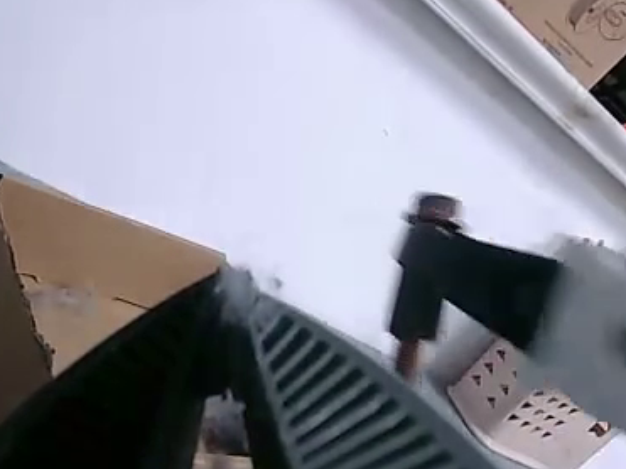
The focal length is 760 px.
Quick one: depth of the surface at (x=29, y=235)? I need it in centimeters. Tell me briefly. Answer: The camera is separated from the surface at (x=29, y=235) by 36.8 centimeters.
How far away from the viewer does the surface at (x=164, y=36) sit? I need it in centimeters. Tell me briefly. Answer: The surface at (x=164, y=36) sits 45.5 centimeters from the camera.
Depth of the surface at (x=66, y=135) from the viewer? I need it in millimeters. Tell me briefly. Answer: The depth of the surface at (x=66, y=135) is 471 millimeters.
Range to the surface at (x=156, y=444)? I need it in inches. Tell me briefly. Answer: The range from the camera to the surface at (x=156, y=444) is 3.6 inches.
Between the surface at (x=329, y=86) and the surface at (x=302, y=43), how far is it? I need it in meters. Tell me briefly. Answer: distance from the surface at (x=302, y=43) to the surface at (x=329, y=86) is roughly 0.039 meters
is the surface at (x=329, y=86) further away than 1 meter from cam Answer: no
